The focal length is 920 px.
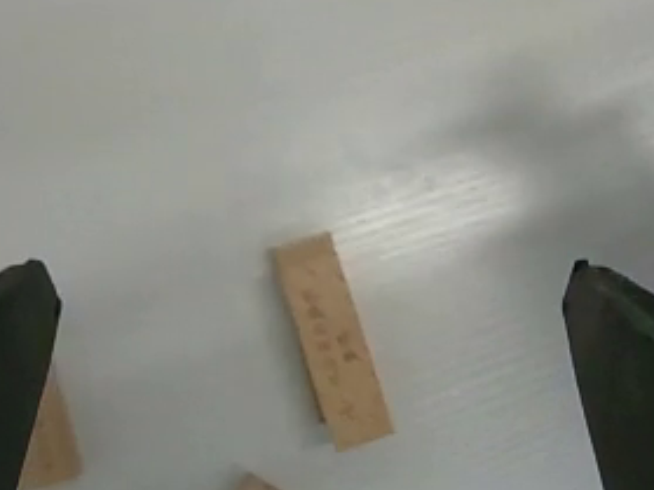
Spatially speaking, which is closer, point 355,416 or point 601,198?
point 355,416

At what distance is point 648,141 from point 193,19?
0.203 m

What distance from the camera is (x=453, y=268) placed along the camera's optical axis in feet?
1.280

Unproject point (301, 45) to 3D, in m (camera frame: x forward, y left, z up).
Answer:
(0.388, 0.011, 0.085)

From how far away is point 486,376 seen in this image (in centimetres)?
39.1

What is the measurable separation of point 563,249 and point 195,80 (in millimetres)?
172

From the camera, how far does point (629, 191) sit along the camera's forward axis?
39.3 centimetres

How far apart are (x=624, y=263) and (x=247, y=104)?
0.175 m

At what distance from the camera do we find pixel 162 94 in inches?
15.21

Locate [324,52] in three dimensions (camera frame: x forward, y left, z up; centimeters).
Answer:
(38.9, 0.1, 8.2)

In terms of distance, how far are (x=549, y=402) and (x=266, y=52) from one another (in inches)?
7.50

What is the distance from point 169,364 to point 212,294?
3.4 cm

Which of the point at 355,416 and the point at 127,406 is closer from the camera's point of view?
the point at 355,416

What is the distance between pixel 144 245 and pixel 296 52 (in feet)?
0.339

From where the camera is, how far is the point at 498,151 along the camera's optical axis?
0.391 metres

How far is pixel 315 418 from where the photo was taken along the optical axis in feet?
1.275

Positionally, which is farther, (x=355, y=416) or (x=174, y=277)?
(x=174, y=277)

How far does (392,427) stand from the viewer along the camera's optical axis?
0.364 metres

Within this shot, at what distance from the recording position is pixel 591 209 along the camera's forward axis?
0.392 m

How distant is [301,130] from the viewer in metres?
0.388

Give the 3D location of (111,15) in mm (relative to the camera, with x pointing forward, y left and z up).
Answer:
(385, 92, 98)
